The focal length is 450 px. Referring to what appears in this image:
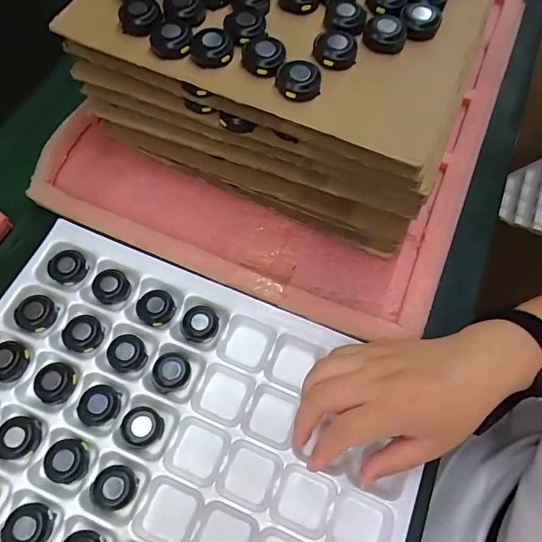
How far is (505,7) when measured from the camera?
1.832 feet

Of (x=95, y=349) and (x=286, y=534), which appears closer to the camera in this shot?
(x=286, y=534)

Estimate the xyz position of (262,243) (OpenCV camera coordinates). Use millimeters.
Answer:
(-7, -24, 404)

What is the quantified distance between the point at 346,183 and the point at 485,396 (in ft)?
0.59

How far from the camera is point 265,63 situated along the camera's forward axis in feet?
1.02

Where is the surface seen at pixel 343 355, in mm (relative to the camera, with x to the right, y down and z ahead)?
(53, 62, 325)

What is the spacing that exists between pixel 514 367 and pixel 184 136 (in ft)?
1.01

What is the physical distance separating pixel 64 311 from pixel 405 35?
342mm

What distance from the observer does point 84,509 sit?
0.31 m

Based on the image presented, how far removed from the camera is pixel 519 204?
90.5cm

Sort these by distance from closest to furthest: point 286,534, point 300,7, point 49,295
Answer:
point 286,534, point 300,7, point 49,295

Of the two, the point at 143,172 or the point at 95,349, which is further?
the point at 143,172

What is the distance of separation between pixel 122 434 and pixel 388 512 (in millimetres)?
200

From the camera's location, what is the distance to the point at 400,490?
1.061 ft

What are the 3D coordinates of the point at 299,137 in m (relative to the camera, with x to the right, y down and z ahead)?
(0.021, -0.095, 0.319)

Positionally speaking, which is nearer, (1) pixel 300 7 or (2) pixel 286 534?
(2) pixel 286 534

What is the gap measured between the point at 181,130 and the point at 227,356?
18.9 centimetres

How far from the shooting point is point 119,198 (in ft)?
1.38

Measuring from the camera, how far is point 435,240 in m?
0.40

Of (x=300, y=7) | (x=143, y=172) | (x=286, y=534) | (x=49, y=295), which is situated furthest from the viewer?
(x=143, y=172)

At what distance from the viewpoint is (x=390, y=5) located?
13.32 inches

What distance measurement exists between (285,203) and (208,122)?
0.10m

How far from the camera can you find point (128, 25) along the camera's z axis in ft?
1.09
